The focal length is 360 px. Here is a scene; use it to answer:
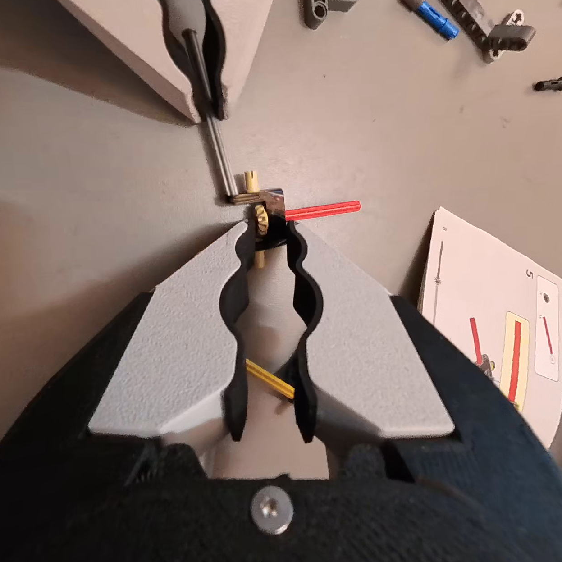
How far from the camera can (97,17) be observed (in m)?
0.09

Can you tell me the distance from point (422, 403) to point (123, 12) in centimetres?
11.3

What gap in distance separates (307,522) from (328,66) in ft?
0.55

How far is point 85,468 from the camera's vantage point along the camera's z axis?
0.194 feet

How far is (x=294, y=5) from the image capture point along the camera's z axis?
5.76 inches

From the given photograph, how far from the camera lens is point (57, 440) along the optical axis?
0.205 ft

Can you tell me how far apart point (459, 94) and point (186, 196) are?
0.15 metres

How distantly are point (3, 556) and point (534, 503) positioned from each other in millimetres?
75

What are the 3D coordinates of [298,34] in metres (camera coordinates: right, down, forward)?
(0.007, -0.106, 0.149)

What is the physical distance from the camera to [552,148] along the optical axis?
0.675ft

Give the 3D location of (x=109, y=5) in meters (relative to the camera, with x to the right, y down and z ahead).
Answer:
(-0.042, -0.068, 0.083)

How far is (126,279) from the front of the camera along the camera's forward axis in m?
0.14

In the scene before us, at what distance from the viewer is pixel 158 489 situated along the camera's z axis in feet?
0.17

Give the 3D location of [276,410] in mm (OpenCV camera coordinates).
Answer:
(-2, 58, 171)

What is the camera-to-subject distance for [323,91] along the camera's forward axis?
156 millimetres

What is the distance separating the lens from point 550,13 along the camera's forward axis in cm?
19.2

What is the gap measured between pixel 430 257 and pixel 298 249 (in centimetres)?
9.1
